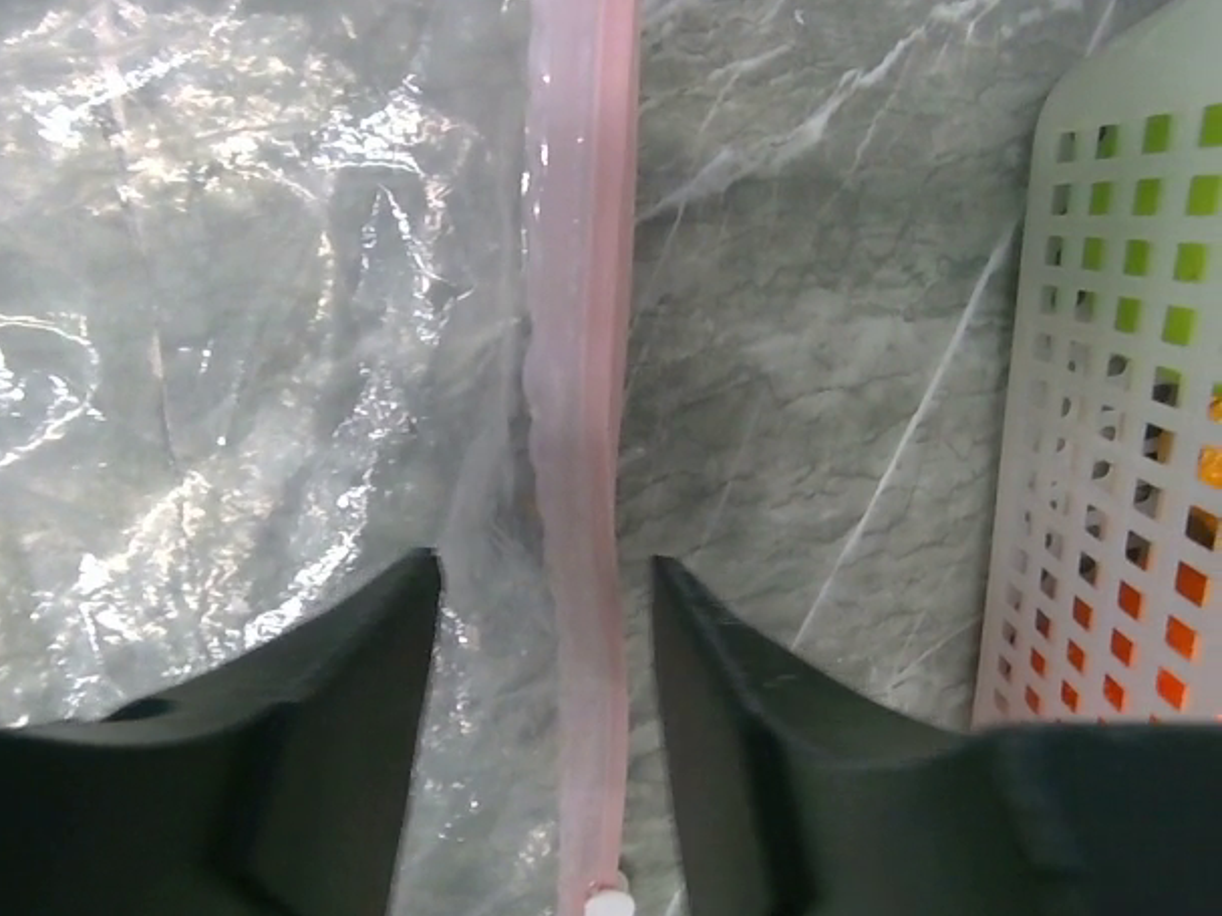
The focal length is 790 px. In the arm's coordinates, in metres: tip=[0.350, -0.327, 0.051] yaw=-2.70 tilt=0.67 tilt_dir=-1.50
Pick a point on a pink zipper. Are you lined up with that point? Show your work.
Pink zipper: pixel (584, 71)
Going straight down, the gripper lands at: (508, 514)
Gap right in the picture ≈ 0.016 m
Gap up in the picture ≈ 0.093 m
Picture right, in the arm's axes = (cos(yaw), sin(yaw)) = (cos(-2.70), sin(-2.70)) = (-0.904, -0.427)
Picture up, in the arm's axes = (-sin(yaw), cos(yaw)) = (0.427, -0.904)
Move = gap right * picture right + gap up * picture up = 0.016 * (-0.904, -0.427) + 0.093 * (0.427, -0.904) = (0.025, -0.091) m
New position = tip + move = (0.350, -0.327) + (0.025, -0.091) = (0.375, -0.418) m
Length of the move = sqrt(0.025^2 + (-0.091)^2) = 0.094 m
Lined up (within 0.02 m)? 0.094 >= 0.02, so no
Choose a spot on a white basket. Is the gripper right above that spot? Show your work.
White basket: pixel (1104, 613)
Going straight down, the gripper lands at: (508, 514)
Gap right in the picture ≈ 0.110 m
Gap up in the picture ≈ -0.011 m
Picture right, in the arm's axes = (cos(yaw), sin(yaw)) = (cos(-2.70), sin(-2.70)) = (-0.904, -0.427)
Picture up, in the arm's axes = (-sin(yaw), cos(yaw)) = (0.427, -0.904)
Move = gap right * picture right + gap up * picture up = 0.110 * (-0.904, -0.427) + (-0.011) * (0.427, -0.904) = (-0.104, -0.037) m
New position = tip + move = (0.350, -0.327) + (-0.104, -0.037) = (0.246, -0.364) m
Length of the move = sqrt((-0.104)^2 + (-0.037)^2) = 0.110 m
Lined up (within 0.02 m)? 0.110 >= 0.02, so no
